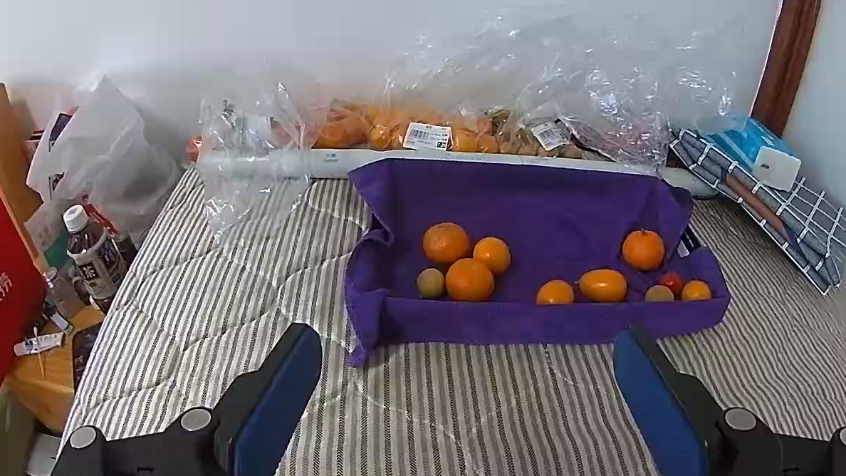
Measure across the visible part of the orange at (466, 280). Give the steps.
Actual span ≈ 4.0 cm
Opposite edges: (445, 280), (493, 280)
Span in the image = 493 - 445 = 48 px
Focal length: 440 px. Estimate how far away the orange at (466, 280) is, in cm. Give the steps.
Distance from the camera = focal length · actual span / span in the image = 440 · 4.0 / 48 = 36.7 cm
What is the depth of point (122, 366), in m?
0.261
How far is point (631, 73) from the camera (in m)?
0.517
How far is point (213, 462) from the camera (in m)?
0.062
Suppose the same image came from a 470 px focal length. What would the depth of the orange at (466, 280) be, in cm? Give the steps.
Distance from the camera = focal length · actual span / span in the image = 470 · 4.0 / 48 = 39.2 cm
